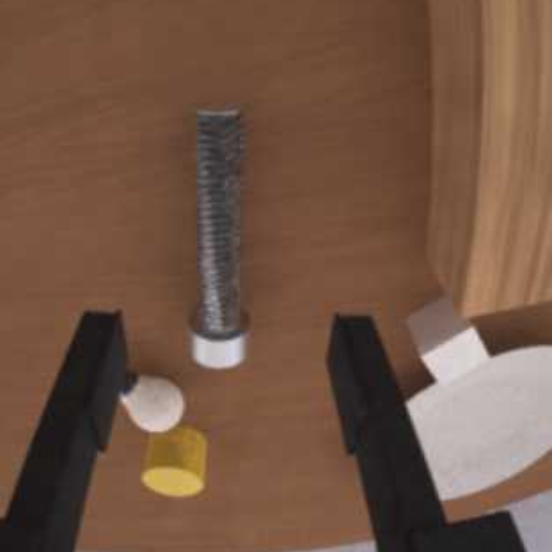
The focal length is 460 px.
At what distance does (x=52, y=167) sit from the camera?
0.500ft

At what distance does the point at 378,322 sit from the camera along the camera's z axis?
0.20 m

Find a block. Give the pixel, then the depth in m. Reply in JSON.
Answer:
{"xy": [517, 87], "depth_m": 0.106}

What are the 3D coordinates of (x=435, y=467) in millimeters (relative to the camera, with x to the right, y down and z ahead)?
(104, 127, 270)

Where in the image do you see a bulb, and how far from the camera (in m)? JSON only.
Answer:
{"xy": [151, 402], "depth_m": 0.196}

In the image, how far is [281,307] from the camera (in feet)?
0.63

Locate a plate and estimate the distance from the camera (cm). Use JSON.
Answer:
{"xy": [499, 416], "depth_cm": 24.7}

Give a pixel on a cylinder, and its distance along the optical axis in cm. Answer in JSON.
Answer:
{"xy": [176, 460], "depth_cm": 21.9}

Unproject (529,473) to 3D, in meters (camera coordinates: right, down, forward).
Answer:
(0.203, 0.165, 0.309)

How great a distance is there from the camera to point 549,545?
43.5cm

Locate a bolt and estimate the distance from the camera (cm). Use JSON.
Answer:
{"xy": [219, 236], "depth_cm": 15.0}

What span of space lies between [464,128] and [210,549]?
376mm

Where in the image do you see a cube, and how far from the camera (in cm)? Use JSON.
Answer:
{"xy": [446, 339], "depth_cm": 17.8}

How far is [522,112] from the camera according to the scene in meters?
0.11

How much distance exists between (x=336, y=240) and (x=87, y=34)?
0.12 meters

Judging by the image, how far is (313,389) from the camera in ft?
0.74

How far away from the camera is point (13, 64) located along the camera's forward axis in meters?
0.13

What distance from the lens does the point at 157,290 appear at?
186 mm

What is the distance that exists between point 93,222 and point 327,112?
9.8cm
